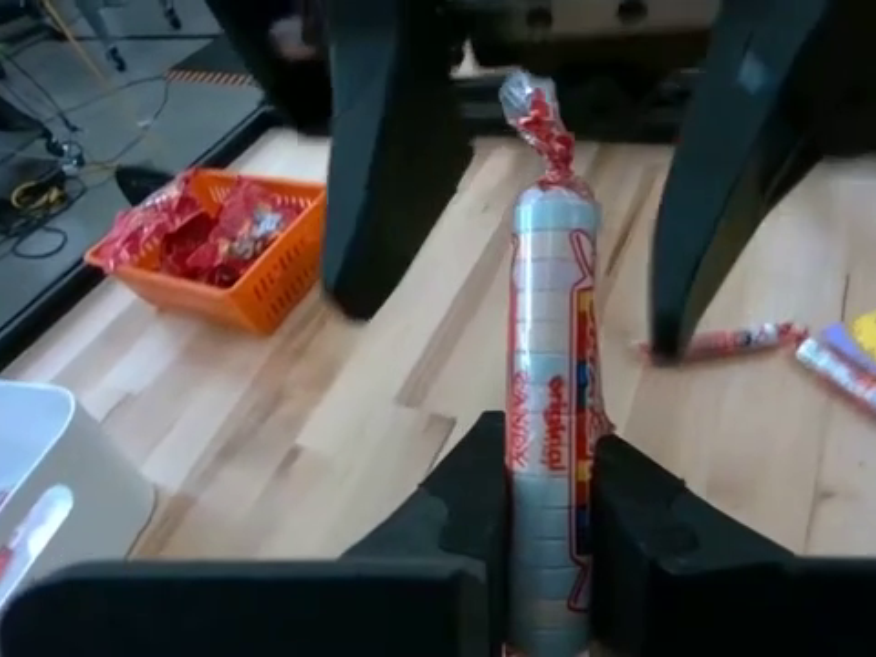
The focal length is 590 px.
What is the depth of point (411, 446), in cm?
32.4
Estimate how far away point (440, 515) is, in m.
0.068
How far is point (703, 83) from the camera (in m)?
0.088
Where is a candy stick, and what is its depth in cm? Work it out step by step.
Position in the image: (546, 347)
Endpoints: (509, 364), (600, 363)
Size in pixels = √((600 - 509)² + (364 - 363)²) = 91 px
Physical size ≈ 1.3 cm
Distance from the camera = focal length · physical size / size in pixels = 590 · 1.3 / 91 = 8.4 cm
